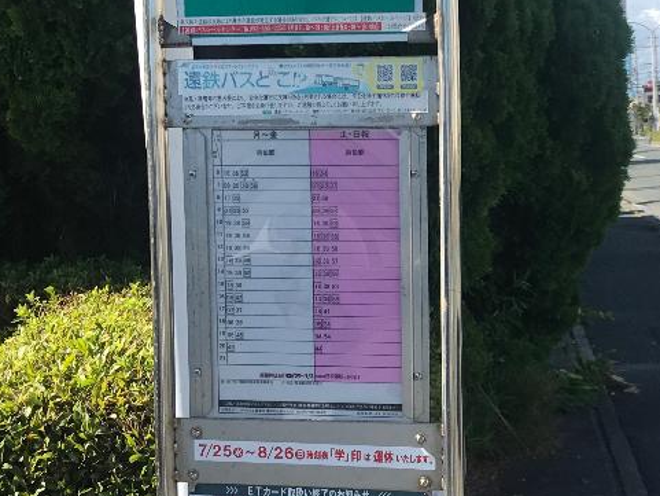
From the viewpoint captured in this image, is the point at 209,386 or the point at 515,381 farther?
the point at 515,381

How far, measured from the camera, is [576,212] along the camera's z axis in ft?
22.1

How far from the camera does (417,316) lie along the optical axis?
93.3 inches

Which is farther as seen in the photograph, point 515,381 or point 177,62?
point 515,381

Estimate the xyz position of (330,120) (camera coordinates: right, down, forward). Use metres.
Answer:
(0.00, -0.22, 2.37)

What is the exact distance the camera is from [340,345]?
7.92 ft

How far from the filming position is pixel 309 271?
95.3 inches

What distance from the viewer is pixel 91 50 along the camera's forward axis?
5297mm

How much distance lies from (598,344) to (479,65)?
219 inches

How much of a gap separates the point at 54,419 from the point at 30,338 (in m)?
0.85

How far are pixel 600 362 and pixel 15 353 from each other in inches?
194

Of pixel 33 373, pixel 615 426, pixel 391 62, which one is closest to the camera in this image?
pixel 391 62

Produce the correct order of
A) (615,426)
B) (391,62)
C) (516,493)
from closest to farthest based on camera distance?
(391,62), (516,493), (615,426)

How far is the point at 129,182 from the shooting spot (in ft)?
18.9

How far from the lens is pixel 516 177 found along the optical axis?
5.78 m

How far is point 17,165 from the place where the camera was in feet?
18.9

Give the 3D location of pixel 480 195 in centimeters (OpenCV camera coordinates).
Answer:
(58, -20, 519)

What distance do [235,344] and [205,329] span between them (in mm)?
67

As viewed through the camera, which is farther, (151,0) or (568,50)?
(568,50)

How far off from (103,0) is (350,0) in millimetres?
3057

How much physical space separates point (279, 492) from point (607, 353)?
7511 mm

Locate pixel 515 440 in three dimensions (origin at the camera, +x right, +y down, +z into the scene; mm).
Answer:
(860, 896, 6237)

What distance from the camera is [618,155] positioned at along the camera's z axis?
6.86 meters
